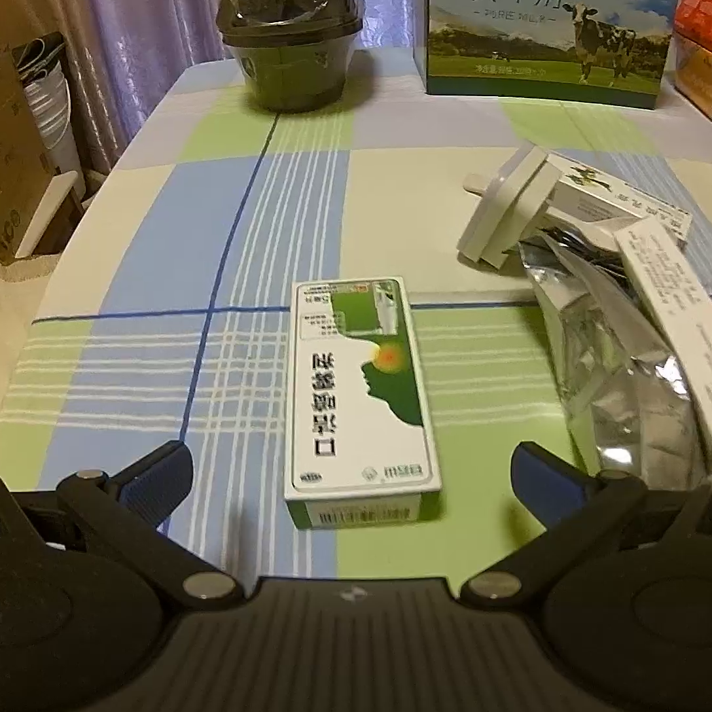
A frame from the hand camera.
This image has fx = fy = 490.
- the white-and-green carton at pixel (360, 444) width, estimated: 5.4 cm
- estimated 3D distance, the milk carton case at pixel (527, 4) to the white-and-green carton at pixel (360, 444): 42.3 cm
